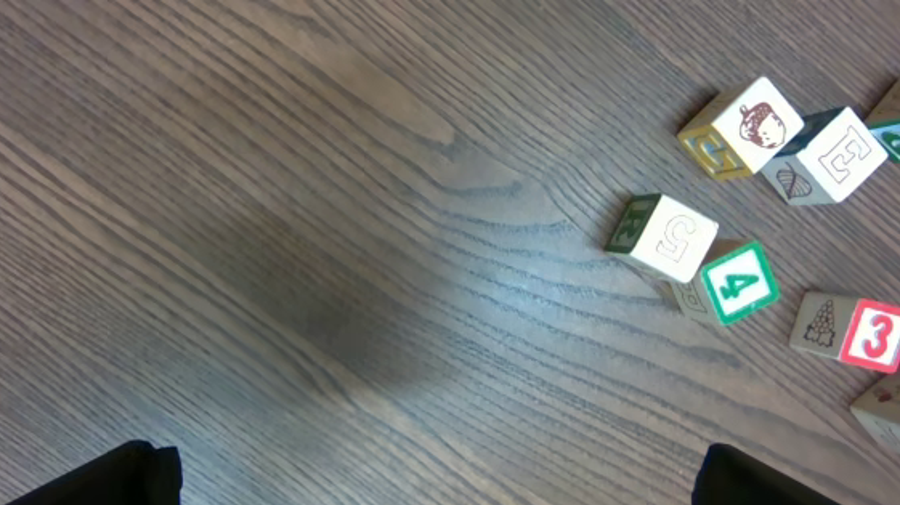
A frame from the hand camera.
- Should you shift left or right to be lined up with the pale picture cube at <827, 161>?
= right
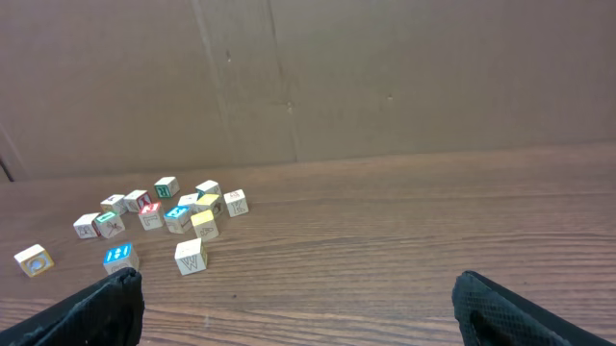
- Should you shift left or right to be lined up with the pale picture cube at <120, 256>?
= left
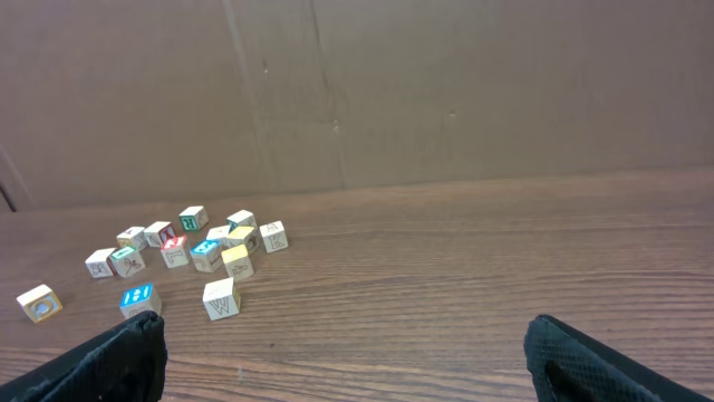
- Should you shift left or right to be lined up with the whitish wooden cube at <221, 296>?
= left
